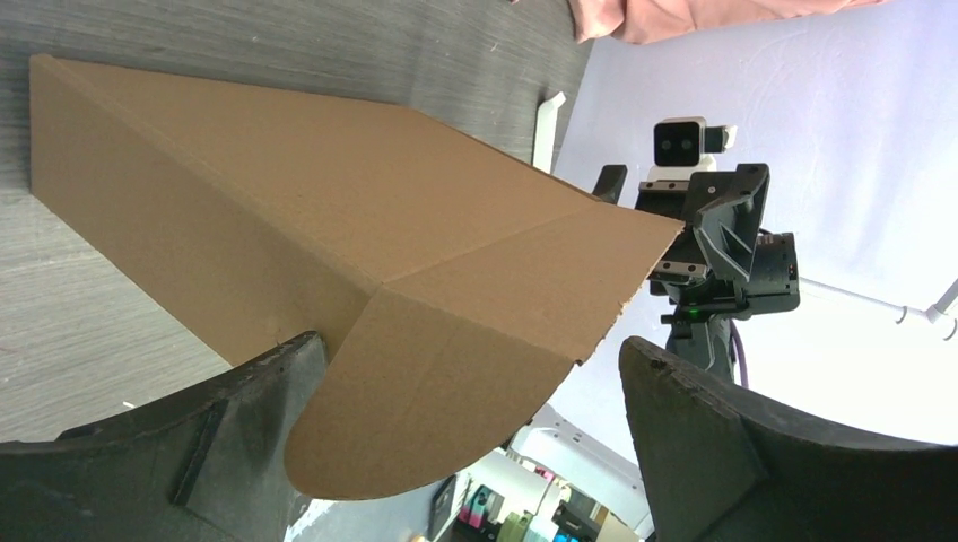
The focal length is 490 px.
With a tolerance of 40 millimeters, is the gripper pointed at the paper box at (297, 211)? Reply YES or NO. NO.
How far ahead of the fingertips, along the approach axis, is the paper box at (297, 211)? 29 millimeters.
